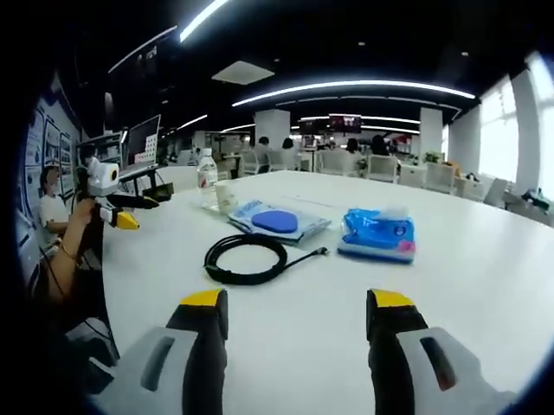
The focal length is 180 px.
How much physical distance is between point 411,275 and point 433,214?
39.8 centimetres

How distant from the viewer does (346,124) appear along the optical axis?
11.515ft

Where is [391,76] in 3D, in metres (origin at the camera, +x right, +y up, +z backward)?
(2.195, 3.024, -2.788)

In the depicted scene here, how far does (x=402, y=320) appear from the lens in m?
0.06

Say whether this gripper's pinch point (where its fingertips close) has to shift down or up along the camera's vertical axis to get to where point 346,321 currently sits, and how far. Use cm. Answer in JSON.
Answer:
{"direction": "down", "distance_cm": 6.7}

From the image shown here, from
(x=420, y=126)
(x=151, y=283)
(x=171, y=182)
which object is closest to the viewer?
(x=151, y=283)

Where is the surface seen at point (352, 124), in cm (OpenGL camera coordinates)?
(128.7, 188.2, -347.7)

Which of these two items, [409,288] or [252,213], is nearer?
[409,288]

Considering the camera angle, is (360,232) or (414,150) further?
(414,150)

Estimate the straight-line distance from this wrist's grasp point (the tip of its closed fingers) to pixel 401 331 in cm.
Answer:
8.0

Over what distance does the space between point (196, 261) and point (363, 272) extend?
27.3 centimetres

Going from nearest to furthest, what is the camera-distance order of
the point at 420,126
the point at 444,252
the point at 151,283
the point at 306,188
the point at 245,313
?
1. the point at 245,313
2. the point at 151,283
3. the point at 444,252
4. the point at 306,188
5. the point at 420,126

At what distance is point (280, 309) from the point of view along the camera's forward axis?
195 mm

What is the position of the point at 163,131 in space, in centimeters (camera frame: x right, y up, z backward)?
(-401.2, 250.4, -423.2)

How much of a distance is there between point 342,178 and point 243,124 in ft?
17.34

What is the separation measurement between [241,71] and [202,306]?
3776 mm

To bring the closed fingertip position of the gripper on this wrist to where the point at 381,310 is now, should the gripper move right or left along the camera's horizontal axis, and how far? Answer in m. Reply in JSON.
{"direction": "right", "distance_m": 0.034}

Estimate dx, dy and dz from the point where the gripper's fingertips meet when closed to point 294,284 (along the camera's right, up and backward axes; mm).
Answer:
(-8, -44, -111)

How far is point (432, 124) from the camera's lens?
393.5 centimetres

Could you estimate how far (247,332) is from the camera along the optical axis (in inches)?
6.31

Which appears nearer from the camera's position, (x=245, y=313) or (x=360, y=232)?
(x=245, y=313)

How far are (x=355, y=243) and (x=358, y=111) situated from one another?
574.8 centimetres

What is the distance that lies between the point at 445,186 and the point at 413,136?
3233mm

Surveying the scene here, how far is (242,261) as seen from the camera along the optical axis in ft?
0.94

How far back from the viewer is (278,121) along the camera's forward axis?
5129 millimetres

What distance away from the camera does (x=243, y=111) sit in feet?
16.64

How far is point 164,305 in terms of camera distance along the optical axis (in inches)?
6.82
